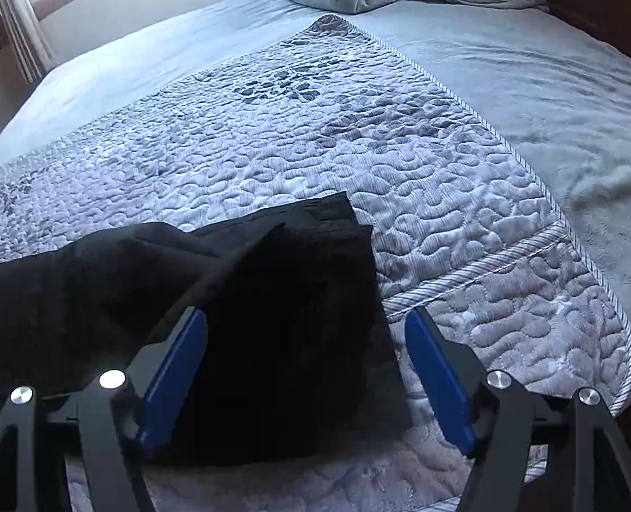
**Question:** What is the depth value of the surface at column 300, row 344? (in centimeters) Tell me briefly.
**Answer:** Its depth is about 18.1 centimeters.

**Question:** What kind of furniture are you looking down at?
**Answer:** a bed

**Question:** How far back from the lens is the plain pale blue sheet near column 582, row 84? (in centimeters) Tell me briefly.
**Answer:** Looks like 36.5 centimeters.

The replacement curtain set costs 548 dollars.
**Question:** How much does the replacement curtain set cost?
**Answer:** The replacement curtain set costs 548 dollars.

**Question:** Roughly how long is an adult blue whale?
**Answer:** An adult blue whale is roughly 25 metres long.

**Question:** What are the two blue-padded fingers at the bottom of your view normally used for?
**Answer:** gripping and picking things up

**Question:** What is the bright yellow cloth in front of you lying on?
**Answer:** The cloth is black, not yellow, and it's lying on a quilted cover.

